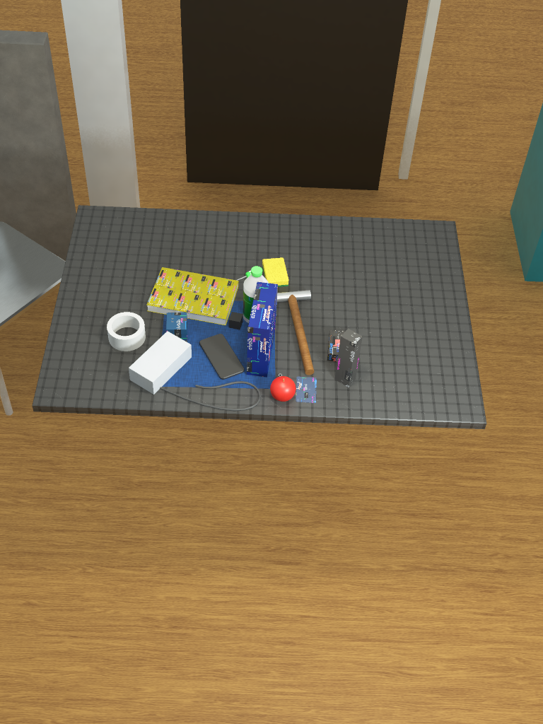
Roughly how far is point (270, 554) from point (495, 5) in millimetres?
3875

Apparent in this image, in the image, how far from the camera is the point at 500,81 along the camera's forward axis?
16.624 feet

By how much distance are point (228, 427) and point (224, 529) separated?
43.5 cm

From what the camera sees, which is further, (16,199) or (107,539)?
(16,199)

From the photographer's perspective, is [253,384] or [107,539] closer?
[253,384]

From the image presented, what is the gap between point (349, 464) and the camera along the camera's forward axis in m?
3.445

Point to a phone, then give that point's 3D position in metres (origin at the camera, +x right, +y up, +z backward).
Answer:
(221, 356), at (-0.136, 0.014, -2.573)

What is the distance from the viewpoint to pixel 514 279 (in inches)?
161.23

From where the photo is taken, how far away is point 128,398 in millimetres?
2480

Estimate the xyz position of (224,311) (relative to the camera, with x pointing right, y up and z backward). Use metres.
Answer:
(-0.132, 0.142, -2.657)

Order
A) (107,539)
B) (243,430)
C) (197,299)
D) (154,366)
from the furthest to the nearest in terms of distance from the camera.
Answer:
(243,430)
(107,539)
(197,299)
(154,366)

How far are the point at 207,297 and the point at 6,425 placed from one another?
3.978 feet

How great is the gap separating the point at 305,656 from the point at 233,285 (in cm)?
119.0

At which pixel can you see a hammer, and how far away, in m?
(298, 324), 2.636 m

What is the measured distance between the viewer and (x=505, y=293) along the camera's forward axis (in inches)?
158.96

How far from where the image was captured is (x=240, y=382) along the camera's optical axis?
2522mm

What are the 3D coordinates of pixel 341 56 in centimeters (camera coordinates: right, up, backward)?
(28.8, 126.3, -390.5)

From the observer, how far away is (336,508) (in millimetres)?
3324

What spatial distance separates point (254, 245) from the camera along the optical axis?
287.3 cm
